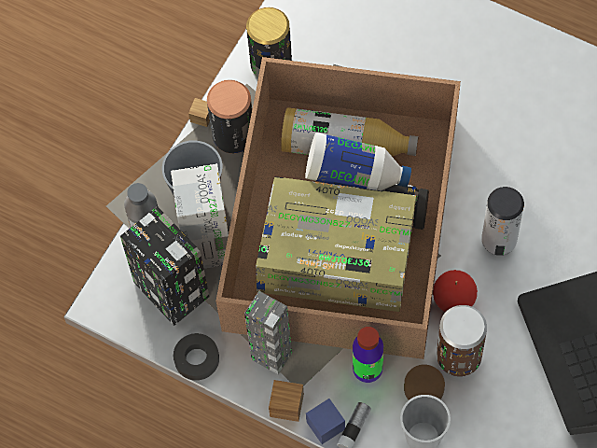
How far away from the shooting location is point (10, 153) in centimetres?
342.0

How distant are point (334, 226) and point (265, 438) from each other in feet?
2.477

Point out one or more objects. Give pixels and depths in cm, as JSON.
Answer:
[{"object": "box", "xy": [335, 244], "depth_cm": 250.4}]

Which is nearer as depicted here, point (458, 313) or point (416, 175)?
point (458, 313)

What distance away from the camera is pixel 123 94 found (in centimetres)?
346.7

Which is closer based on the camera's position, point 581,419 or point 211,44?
point 581,419

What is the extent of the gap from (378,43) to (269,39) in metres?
0.216

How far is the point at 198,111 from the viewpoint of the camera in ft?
8.928

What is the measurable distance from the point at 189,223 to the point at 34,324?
0.868 meters

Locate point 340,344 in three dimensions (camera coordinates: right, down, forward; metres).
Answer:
(0.062, 0.176, 2.572)

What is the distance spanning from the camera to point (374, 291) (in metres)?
2.483

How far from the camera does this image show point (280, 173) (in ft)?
8.866

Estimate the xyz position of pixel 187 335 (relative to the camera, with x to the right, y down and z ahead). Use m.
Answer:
(-0.163, 0.163, 2.579)

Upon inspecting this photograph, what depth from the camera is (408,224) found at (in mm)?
2527

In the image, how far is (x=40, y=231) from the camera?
3349 millimetres

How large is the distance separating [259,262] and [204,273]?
10.2 cm

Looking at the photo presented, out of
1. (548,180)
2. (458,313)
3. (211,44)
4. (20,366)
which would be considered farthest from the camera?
(211,44)

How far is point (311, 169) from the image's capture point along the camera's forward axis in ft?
8.383
